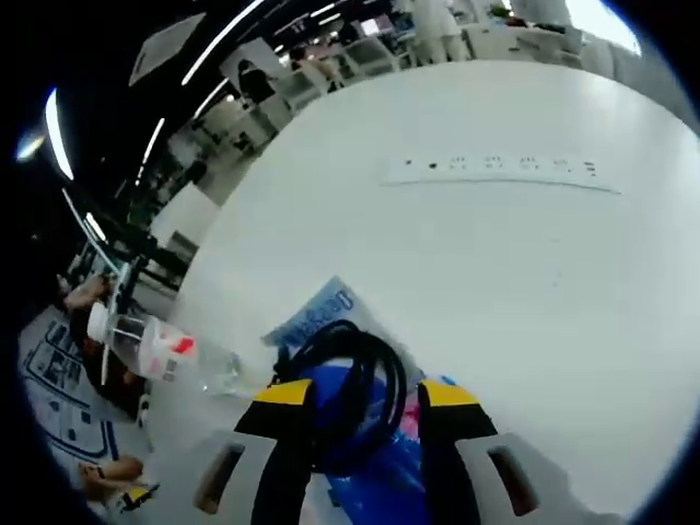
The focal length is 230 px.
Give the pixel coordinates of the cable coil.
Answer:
[347,366]

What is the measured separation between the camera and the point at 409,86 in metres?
0.42

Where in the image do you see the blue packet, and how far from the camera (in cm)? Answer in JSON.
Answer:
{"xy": [377, 465], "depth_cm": 9.9}

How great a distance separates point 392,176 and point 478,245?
0.474ft

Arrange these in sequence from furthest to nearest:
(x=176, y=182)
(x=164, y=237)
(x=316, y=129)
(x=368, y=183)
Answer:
(x=176, y=182) > (x=164, y=237) > (x=316, y=129) > (x=368, y=183)

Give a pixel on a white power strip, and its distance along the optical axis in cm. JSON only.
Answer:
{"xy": [492, 170], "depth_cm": 20.7}

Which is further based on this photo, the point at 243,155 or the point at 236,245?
the point at 243,155

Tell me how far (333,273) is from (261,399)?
0.532 feet

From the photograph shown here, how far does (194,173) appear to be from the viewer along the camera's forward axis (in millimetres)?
3493

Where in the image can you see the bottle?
[163,352]

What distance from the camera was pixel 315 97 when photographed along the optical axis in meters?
1.90

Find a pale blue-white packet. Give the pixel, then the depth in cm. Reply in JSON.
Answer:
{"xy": [317, 315], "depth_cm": 18.2}

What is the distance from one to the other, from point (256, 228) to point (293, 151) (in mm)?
232

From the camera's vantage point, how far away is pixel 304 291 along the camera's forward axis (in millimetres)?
237

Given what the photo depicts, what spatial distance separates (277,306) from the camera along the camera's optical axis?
0.802ft

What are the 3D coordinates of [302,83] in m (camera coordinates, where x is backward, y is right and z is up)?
(-1.757, -0.632, 1.995)

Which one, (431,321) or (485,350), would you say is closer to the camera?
(485,350)

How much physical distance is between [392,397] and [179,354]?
178mm

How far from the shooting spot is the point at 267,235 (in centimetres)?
32.5

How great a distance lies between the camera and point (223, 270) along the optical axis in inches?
13.50

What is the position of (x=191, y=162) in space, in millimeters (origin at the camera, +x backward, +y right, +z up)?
(-3383, -3507, 2292)

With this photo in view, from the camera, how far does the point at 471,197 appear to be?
203 millimetres
